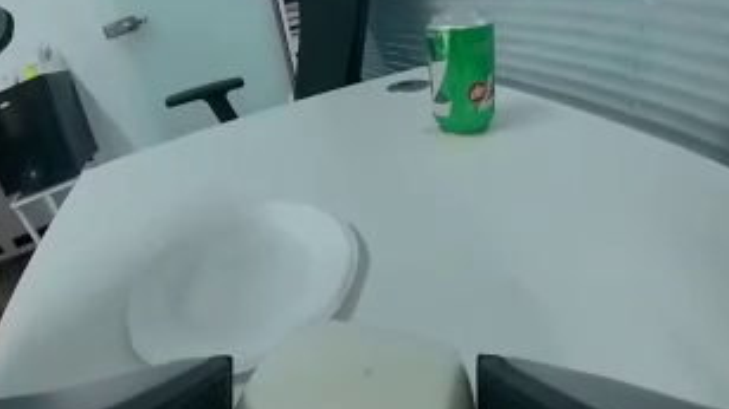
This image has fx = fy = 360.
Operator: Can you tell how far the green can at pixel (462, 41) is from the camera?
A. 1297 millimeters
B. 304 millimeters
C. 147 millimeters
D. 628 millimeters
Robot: B
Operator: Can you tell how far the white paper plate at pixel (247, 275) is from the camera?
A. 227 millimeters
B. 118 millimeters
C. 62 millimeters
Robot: A
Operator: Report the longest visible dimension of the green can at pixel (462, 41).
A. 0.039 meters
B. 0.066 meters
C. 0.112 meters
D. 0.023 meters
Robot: C
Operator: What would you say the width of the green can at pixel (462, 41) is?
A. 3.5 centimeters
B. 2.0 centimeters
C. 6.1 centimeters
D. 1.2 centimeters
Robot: C
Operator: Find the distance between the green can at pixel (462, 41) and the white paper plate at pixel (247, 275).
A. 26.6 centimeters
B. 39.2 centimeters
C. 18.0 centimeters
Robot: A
